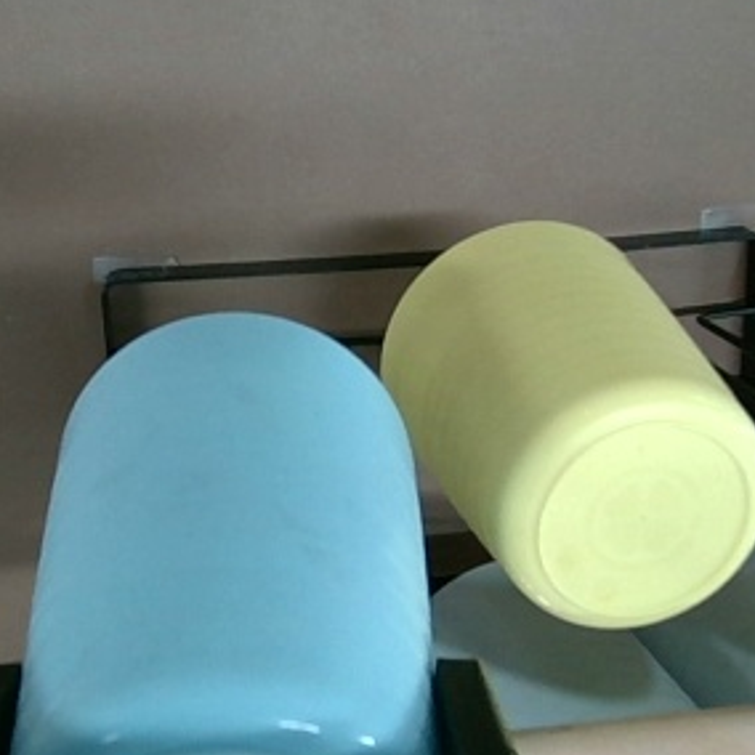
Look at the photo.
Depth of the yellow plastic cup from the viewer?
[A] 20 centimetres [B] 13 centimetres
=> A
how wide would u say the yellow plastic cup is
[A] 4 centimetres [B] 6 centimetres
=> B
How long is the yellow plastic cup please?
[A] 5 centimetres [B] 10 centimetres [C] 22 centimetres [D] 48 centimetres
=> B
